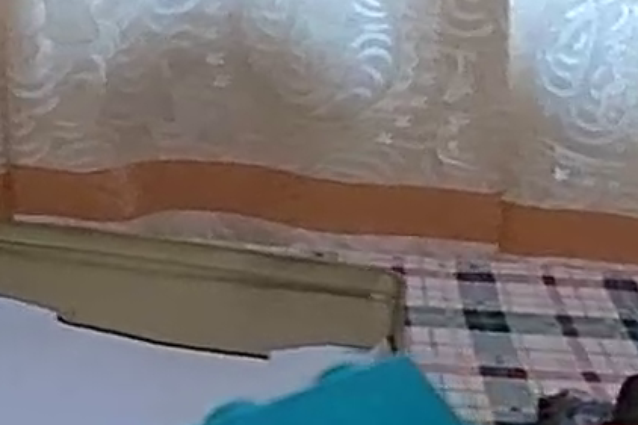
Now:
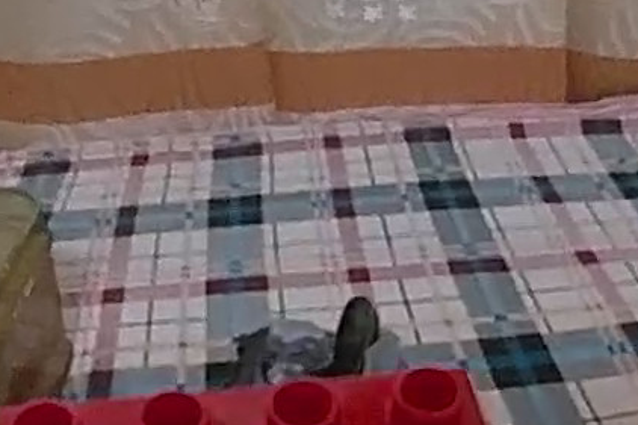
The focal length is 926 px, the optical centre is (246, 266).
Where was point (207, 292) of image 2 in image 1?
[481, 374]
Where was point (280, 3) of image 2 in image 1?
[519, 163]
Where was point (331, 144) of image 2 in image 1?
[548, 281]
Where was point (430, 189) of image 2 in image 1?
[629, 324]
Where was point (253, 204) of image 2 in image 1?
[498, 317]
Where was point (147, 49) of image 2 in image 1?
[409, 182]
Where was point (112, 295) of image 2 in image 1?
hidden
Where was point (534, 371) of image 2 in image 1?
out of view
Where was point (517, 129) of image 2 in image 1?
out of view
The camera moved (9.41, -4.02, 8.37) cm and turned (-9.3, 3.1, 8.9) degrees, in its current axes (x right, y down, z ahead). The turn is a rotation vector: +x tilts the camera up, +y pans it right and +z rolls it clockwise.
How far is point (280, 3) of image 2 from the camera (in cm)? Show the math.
Match in image 1: (519, 163)
Lens distortion: too large to triangulate
Depth ≈ 41.1 cm
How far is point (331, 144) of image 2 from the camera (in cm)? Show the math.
Match in image 1: (548, 281)
Lens distortion: too large to triangulate
Depth ≈ 40.4 cm
